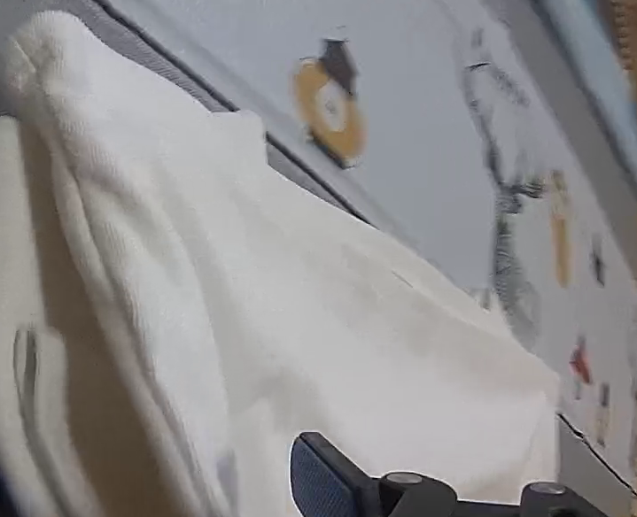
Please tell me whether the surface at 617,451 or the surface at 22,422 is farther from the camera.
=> surface at 617,451
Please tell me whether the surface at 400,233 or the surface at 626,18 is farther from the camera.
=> surface at 626,18
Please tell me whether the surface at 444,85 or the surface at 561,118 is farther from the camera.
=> surface at 561,118
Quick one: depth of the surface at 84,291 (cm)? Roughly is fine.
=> 15
